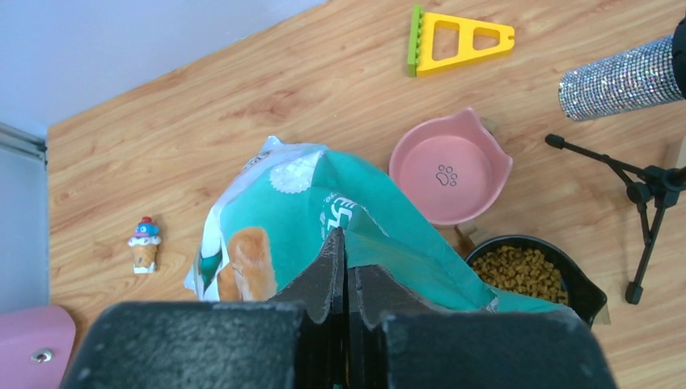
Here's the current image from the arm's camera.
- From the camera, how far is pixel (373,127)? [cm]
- 48.3 cm.
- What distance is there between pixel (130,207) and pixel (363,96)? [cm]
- 39.9 cm.
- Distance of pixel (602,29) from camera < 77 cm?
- Yes.
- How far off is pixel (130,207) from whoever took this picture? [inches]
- 21.4 in.
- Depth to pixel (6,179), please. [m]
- 0.589 m.
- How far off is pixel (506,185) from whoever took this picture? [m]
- 0.422 m.
